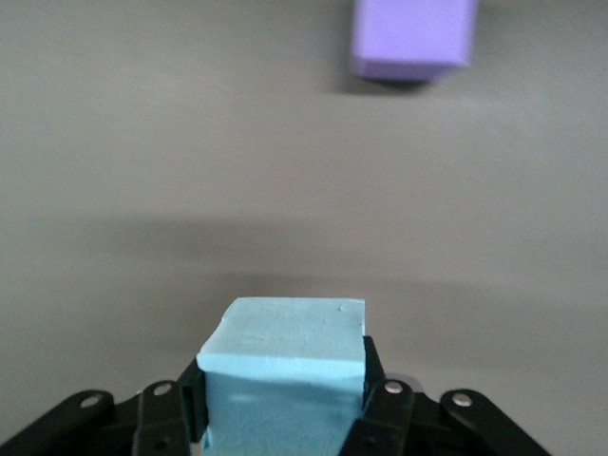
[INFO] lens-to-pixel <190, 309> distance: 0.324 metres
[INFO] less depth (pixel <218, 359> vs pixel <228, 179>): pixel <218, 359>
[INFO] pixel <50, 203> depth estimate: 0.311 metres
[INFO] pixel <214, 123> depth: 0.289 metres
